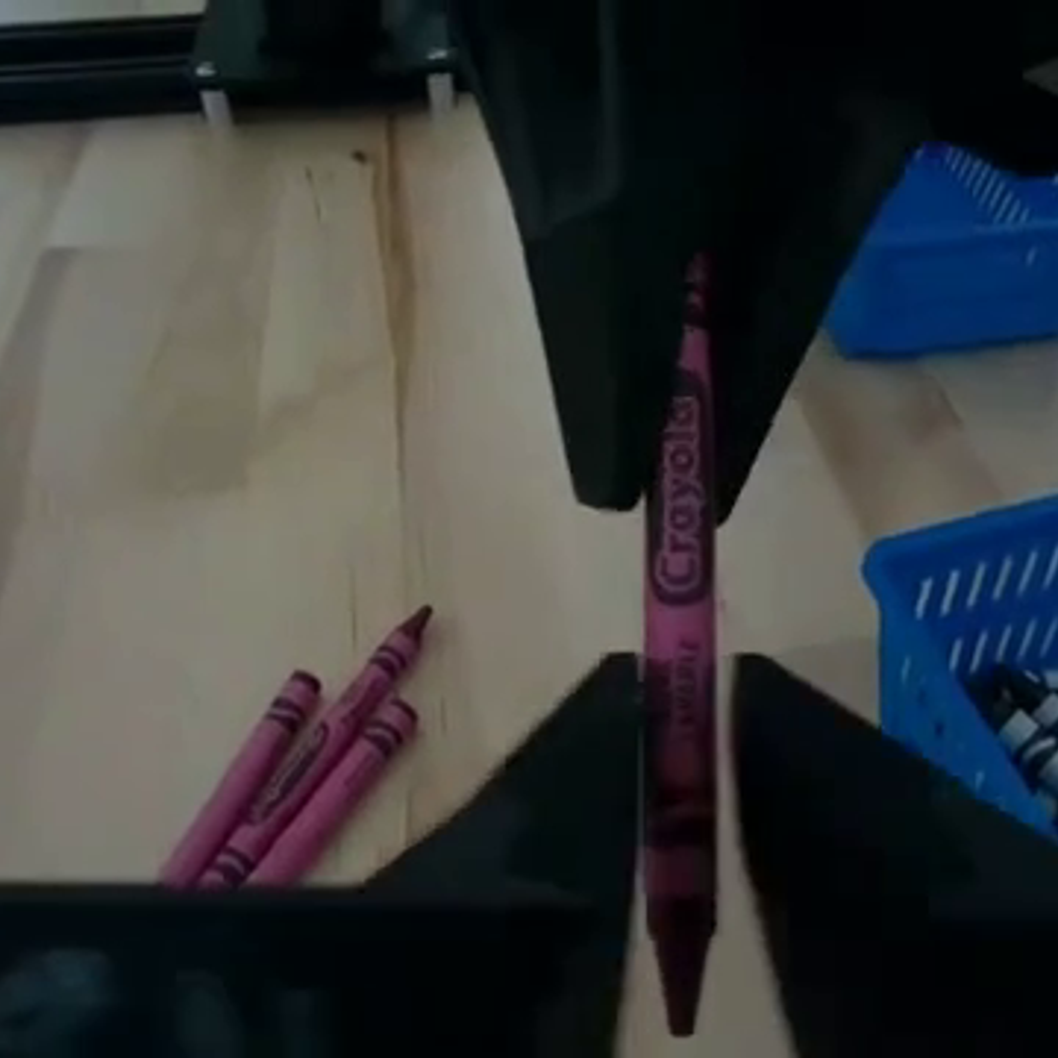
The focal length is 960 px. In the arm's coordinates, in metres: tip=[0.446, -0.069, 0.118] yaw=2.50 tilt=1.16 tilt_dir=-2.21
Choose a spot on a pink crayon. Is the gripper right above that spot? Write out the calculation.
Pink crayon: pixel (680, 559)
Spot straight below the gripper: (693, 703)
Offset right in the image ≈ -0.001 m
Offset up in the image ≈ 0.010 m
Image right, in the arm's axes = (cos(yaw), sin(yaw)) = (cos(2.50), sin(2.50)) = (-0.801, 0.598)
Image up, in the arm's axes = (-sin(yaw), cos(yaw)) = (-0.598, -0.801)
Move = offset right × image right + offset up × image up = -0.001 × (-0.801, 0.598) + 0.010 × (-0.598, -0.801) = (-0.005, -0.009) m
New position = tip + move = (0.446, -0.069) + (-0.005, -0.009) = (0.441, -0.078) m
Length of the move = √((-0.005)² + (-0.009)²) = 0.010 m
Lined up (within 0.02 m)? 0.010 < 0.02, so yes
